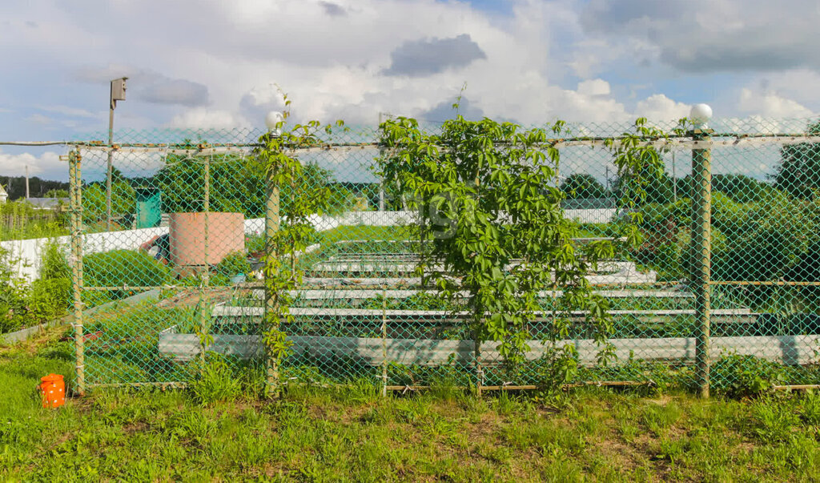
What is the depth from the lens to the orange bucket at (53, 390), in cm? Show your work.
Edge pixels: (52, 373), (52, 408)
True span across the line of sight ≈ 26.4 cm
Span in the image = 408 - 373 = 35 px
Focal length ≈ 510 px
Distance from the camera = focal length * true span / span in the image = 510 * 26.4 / 35 = 384.7 cm
